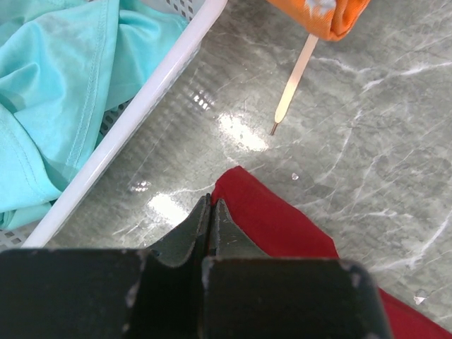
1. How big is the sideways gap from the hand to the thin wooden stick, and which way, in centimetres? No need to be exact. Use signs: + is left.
-9
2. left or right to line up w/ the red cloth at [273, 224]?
right
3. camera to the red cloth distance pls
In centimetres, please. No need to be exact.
25
